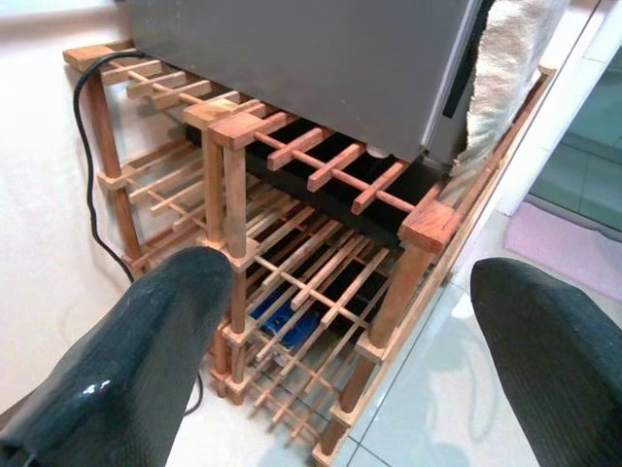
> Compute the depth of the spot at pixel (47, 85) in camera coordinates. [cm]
Around 45.7 cm.
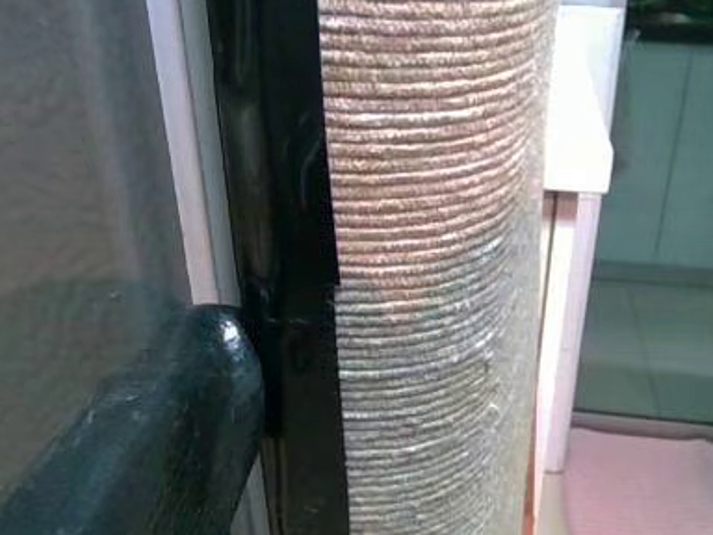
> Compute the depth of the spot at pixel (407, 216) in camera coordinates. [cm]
Around 9.4 cm.
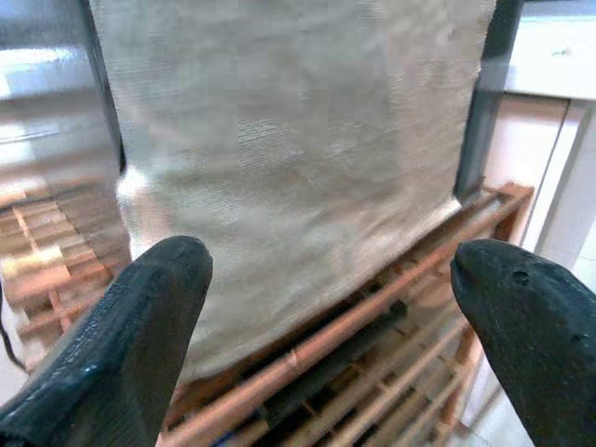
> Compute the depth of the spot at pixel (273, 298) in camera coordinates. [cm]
Around 23.6 cm.
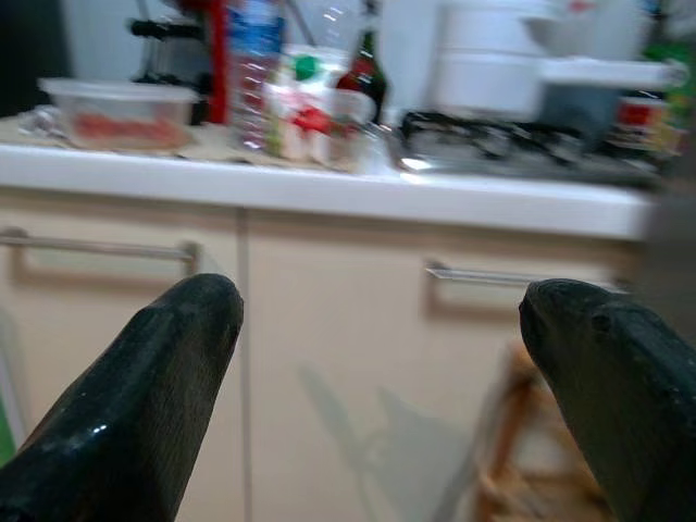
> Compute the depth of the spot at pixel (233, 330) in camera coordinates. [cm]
Around 9.7 cm.
